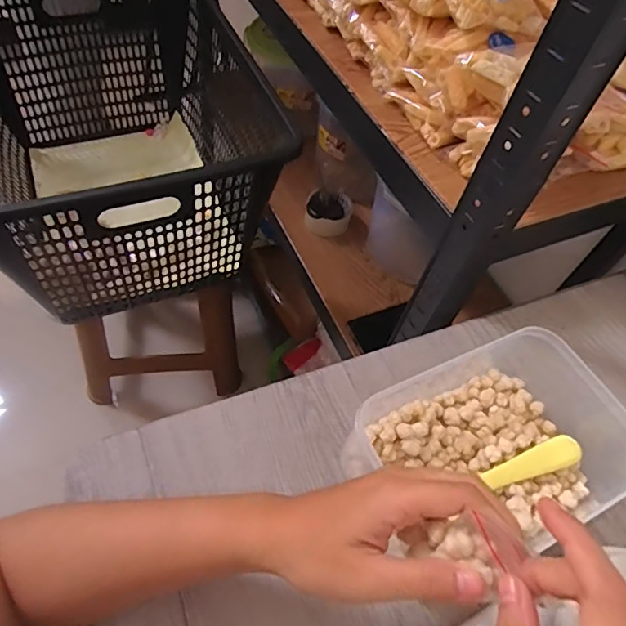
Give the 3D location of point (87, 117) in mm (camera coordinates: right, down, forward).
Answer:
(-490, -425, 1018)

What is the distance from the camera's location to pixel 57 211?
1.698 feet

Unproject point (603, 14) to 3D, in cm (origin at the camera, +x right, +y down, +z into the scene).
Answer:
(17.3, -18.0, 29.7)

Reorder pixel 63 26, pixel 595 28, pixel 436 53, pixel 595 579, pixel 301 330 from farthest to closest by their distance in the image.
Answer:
pixel 301 330, pixel 63 26, pixel 436 53, pixel 595 28, pixel 595 579

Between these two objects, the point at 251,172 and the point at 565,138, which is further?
the point at 251,172

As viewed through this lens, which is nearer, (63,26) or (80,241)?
(80,241)

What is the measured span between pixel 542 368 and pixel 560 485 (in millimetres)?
114

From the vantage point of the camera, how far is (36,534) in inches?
12.12

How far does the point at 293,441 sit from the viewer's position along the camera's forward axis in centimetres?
42.8

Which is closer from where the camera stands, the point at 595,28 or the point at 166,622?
the point at 595,28

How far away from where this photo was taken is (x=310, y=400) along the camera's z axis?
451 mm

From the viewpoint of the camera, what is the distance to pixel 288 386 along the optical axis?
1.491 feet

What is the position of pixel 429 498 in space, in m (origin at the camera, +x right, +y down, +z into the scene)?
(0.056, 0.089, 0.256)

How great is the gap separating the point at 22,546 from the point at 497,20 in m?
0.57

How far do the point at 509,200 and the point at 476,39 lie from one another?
180 millimetres

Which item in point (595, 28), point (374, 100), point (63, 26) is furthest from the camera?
point (63, 26)

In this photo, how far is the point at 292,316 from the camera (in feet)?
4.10

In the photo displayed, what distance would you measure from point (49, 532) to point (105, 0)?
997 mm

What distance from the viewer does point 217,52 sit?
97.8 cm

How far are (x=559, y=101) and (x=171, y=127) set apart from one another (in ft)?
3.07

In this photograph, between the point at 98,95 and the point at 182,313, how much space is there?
2.079 feet

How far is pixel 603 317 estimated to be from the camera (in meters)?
0.55

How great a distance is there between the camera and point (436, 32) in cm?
53.5
